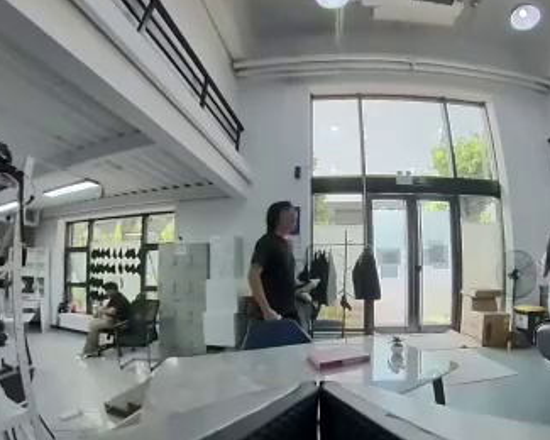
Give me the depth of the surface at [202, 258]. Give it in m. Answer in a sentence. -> I'd estimate 4.0 metres.
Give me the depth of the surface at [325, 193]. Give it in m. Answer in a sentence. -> I'd estimate 4.4 metres.
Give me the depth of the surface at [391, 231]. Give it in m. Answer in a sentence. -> I'd estimate 4.1 metres.
